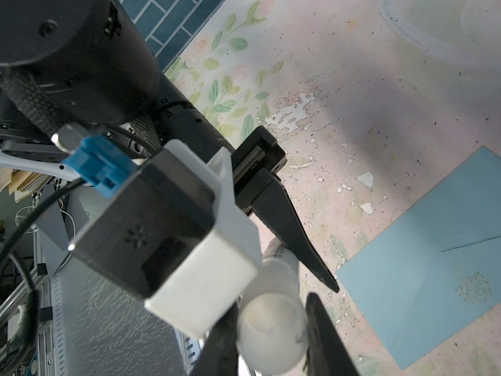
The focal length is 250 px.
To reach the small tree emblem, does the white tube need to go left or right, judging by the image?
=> Right
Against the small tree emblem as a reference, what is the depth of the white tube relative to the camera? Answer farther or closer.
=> Closer
